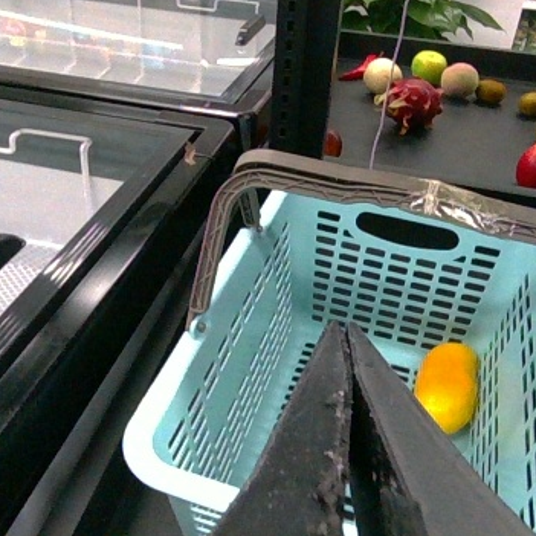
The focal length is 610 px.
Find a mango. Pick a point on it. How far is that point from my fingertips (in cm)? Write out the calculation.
Where the fingertips would meet: at (329, 351), depth: about 10.2 cm
Mango: at (448, 384), depth: about 61.1 cm
Forward = object depth - fingertip depth = 61.1 - 10.2 = 50.9 cm
Right of the fingertips: about 16.4 cm
Down from the fingertips: about 14.0 cm
Total distance = sqrt(forward^2 + right^2 + down^2) = sqrt(50.9^2 + 16.4^2 + 14.0^2) = 55.3 cm
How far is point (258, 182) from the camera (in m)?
0.440
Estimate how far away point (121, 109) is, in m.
0.876
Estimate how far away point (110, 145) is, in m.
0.858
